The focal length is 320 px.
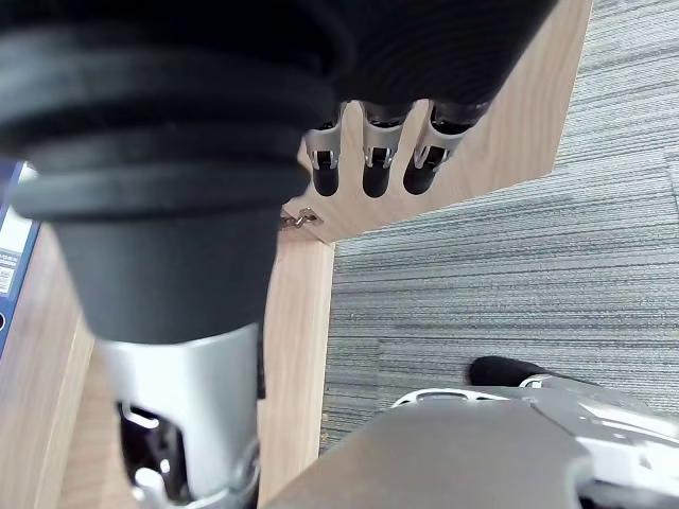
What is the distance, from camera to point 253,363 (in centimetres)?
6.7

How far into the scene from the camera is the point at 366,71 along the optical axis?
68mm

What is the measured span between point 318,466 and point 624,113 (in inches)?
30.04

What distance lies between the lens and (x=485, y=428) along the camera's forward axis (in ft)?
0.332

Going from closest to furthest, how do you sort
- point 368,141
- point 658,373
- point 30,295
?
point 368,141
point 30,295
point 658,373

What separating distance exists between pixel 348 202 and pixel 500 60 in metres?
0.504

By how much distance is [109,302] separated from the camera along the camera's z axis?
0.054 meters

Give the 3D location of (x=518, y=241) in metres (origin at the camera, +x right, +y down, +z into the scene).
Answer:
(0.335, -0.045, 0.568)

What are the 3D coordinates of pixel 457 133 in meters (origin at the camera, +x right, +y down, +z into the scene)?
(0.048, -0.050, 0.119)

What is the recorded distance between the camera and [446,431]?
10.0cm

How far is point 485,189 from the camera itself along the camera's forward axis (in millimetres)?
567

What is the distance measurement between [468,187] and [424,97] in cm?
53.1

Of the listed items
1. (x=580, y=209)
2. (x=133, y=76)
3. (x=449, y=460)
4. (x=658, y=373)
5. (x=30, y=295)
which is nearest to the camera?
(x=133, y=76)

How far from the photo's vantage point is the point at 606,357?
0.467m

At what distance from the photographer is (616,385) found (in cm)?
45.3

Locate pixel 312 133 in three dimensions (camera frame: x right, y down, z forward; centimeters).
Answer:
(-0.7, -5.5, 13.2)

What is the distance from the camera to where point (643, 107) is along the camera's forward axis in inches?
21.13

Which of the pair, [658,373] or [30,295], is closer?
[30,295]

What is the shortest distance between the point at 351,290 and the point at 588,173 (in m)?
0.474

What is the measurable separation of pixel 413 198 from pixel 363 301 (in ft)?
0.755

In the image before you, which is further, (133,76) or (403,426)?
(403,426)

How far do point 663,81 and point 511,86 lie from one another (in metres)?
0.418

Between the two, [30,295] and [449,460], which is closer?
[449,460]
